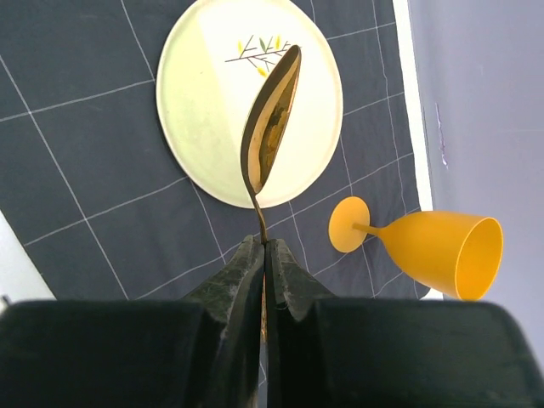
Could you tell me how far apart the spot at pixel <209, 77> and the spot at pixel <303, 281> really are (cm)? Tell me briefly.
approx 26.0 cm
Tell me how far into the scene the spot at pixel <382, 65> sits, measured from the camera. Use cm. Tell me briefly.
Its depth is about 43.0 cm.
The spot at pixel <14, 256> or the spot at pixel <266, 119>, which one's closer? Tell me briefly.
The spot at pixel <266, 119> is nearer.
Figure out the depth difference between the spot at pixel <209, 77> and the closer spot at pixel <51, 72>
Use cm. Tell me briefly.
The spot at pixel <209, 77> sits 5.9 cm further back.
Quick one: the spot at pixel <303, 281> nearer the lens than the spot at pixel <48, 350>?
no
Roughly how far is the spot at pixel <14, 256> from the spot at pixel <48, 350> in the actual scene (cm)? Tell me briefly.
Roughly 28.1 cm.
